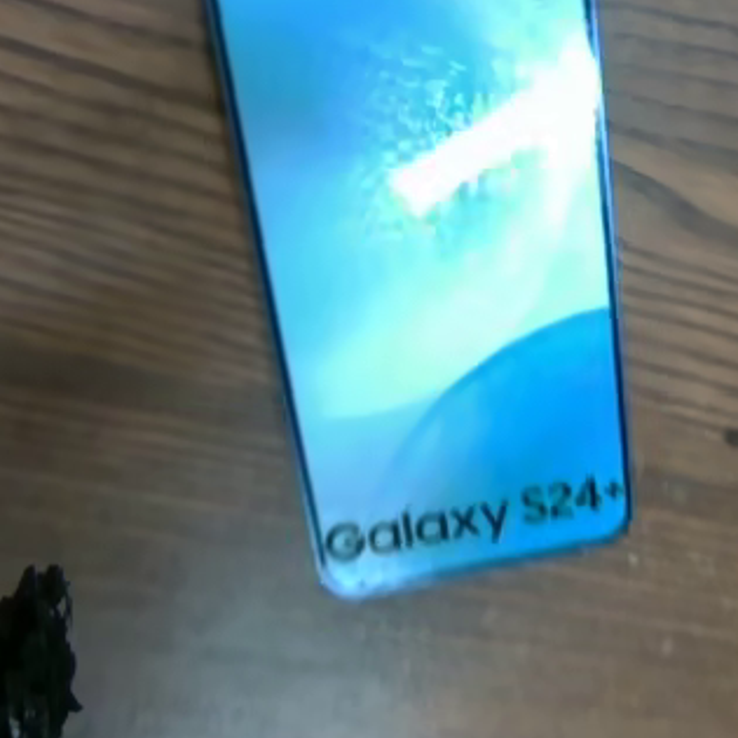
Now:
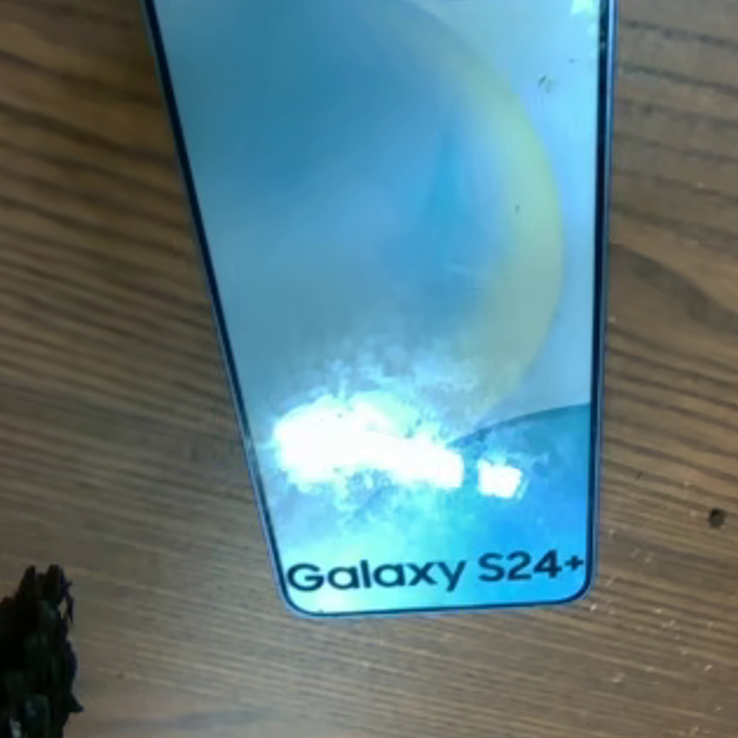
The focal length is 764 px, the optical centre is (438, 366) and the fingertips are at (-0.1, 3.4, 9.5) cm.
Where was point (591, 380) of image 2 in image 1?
[608, 281]
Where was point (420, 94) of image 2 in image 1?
[432, 14]
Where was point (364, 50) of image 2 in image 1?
out of view
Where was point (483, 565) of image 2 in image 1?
[525, 503]
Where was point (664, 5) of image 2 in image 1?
out of view
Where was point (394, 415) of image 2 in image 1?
[424, 336]
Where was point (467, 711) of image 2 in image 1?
[516, 716]
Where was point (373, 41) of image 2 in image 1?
out of view
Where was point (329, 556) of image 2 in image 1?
[368, 512]
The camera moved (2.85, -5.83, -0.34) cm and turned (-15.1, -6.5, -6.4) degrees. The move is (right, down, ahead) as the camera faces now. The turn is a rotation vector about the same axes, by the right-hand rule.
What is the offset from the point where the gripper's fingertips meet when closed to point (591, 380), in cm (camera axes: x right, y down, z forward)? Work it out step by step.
In image 1: (608, 281)
Lens distortion: small
With the camera's turn undone = (608, 281) rotated by (15.1, 6.5, 6.4) degrees = (738, 87)
Disparity in y = 87 - 380 = -293 px
Pixels from centre = 87 - 366 = -279 px
Depth = (focal length * move down - pixels from centre * move ahead) / disparity = (764 * (-5.83) - (-279) * (-0.34)) / (-293) = (-4454.12 - 94.86) / (-293) = -4548.98 / (-293) = 15.5 cm
Right of the camera = (x - centre x) * depth / focal length = (591 - 438) * 15.5 / 764 = 3.1 cm
Down from the camera = (y - centre y) * depth / focal length = (380 - 366) * 15.5 / 764 = 0.3 cm
From the fingertips = (right, down, depth) - fingertips = (3.1, 0.3, 15.5) - (-0.1, 3.4, 9.5) = (3.2, -3.1, 6.0) cm
If I closed now, would that point be between the fingertips? no
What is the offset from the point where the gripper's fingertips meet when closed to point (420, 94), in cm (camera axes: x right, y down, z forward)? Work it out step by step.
In image 1: (432, 14)
Lens distortion: small
With the camera's turn undone = (432, 14) rotated by (15.1, 6.5, 6.4) degrees = (586, -269)
Disparity in y = -269 - 94 = -363 px
Pixels from centre = -269 - 366 = -635 px
Depth = (focal length * move down - pixels from centre * move ahead) / disparity = (764 * (-5.83) - (-635) * (-0.34)) / (-363) = (-4454.12 - 215.9) / (-363) = -4670.02 / (-363) = 12.9 cm
Right of the camera = (x - centre x) * depth / focal length = (420 - 438) * 12.9 / 764 = -0.3 cm
Down from the camera = (y - centre y) * depth / focal length = (94 - 366) * 12.9 / 764 = -4.6 cm
From the fingertips = (right, down, depth) - fingertips = (-0.3, -4.6, 12.9) - (-0.1, 3.4, 9.5) = (-0.2, -8.0, 3.4) cm
If I closed now, would that point be between the fingertips? no
